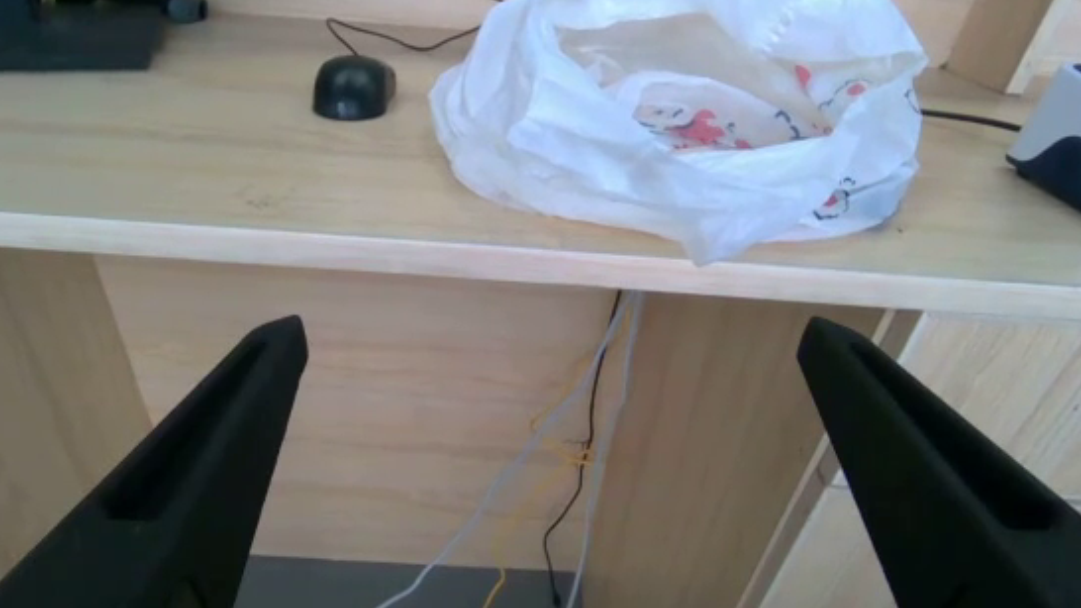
Input: Because of the mouse, which side of the frame is the safe lane, right or left?
Output: right
Input: Where should a robot be, right or left of the mouse, to push it away from the side edge of the picture it's nearest?
Output: left
